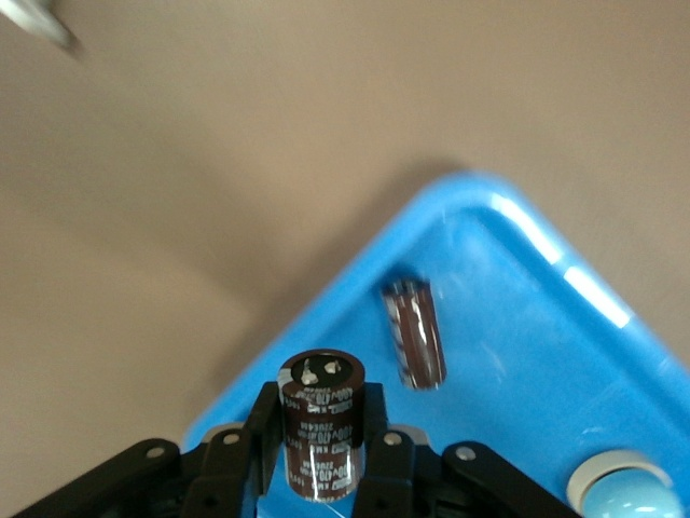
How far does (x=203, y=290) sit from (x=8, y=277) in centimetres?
12.4

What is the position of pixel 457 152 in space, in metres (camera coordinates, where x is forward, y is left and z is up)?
(0.235, -0.061, 0.062)

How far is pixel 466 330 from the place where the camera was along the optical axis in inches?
10.44

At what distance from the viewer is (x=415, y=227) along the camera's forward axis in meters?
0.213

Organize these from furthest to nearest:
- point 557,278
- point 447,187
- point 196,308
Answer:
point 196,308
point 557,278
point 447,187

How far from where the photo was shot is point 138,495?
0.323 ft

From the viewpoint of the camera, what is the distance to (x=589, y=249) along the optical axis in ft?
0.816

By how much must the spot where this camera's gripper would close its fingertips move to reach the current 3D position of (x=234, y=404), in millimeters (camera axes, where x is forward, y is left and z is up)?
(80, 57, -20)

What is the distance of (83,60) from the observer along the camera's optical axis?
0.225 m

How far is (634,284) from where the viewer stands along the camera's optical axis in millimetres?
254

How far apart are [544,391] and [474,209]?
0.455 feet

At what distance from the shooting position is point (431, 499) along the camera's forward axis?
0.346 feet

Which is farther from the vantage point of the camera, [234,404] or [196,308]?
[196,308]

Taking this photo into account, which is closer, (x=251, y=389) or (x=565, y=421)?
(x=251, y=389)

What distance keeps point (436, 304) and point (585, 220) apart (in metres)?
0.100

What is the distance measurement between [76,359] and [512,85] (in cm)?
32.0

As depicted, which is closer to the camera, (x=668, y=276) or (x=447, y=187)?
(x=447, y=187)

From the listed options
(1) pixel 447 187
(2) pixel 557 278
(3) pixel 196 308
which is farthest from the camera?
(3) pixel 196 308

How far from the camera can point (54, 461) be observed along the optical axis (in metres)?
0.302

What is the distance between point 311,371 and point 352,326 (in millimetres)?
119

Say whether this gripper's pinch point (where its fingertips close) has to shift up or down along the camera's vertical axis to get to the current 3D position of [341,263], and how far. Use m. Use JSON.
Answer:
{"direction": "up", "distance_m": 0.062}

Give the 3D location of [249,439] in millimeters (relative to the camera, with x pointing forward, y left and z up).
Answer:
(118, 28, -50)

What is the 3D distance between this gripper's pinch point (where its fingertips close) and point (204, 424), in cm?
12.0

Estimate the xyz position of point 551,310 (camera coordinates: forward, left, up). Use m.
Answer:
(0.260, -0.127, -0.029)

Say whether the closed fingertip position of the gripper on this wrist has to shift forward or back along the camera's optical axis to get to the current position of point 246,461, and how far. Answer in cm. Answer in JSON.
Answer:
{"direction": "back", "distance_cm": 5.6}

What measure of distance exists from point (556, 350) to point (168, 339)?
9.92 inches

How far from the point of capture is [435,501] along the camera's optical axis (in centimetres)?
10.5
